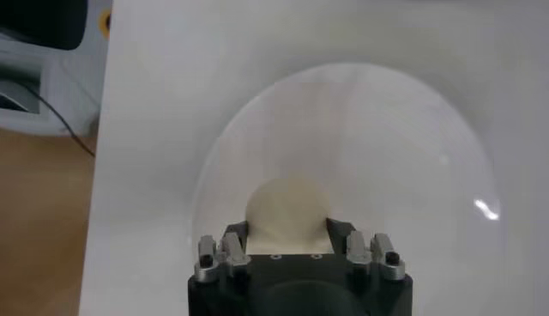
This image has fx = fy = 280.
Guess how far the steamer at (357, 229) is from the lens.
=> I don't see any steamer in this image.
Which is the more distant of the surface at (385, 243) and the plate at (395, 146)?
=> It would be the plate at (395, 146).
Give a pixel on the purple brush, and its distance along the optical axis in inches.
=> I can't spot any purple brush.
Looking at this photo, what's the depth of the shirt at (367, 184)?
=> This photo doesn't show any shirt.
